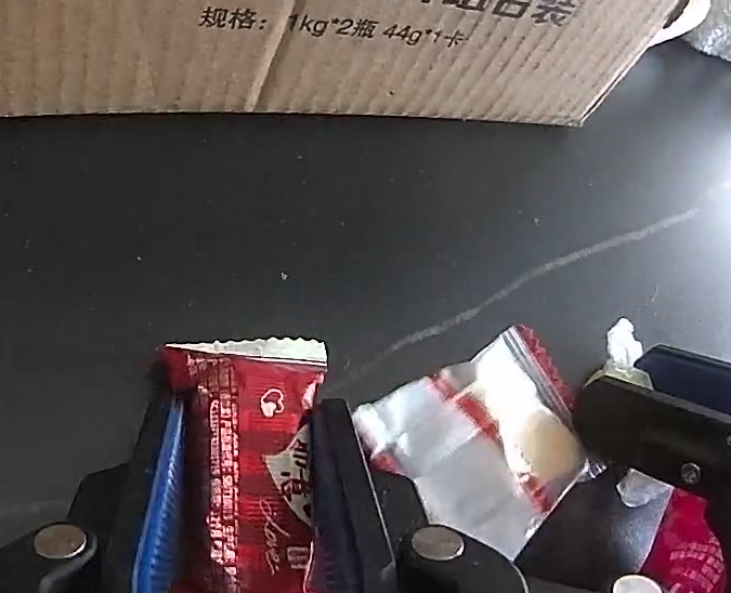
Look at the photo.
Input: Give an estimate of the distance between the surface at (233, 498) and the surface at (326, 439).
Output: 0.019 meters
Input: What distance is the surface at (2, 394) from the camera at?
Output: 0.116 meters
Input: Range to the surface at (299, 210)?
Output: 0.168 meters
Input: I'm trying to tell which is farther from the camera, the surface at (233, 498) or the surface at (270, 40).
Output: The surface at (270, 40)
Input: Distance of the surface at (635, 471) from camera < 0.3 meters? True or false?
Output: True
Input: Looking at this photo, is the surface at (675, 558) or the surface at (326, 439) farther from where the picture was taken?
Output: The surface at (675, 558)
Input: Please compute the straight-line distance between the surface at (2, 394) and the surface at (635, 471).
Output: 0.147 meters
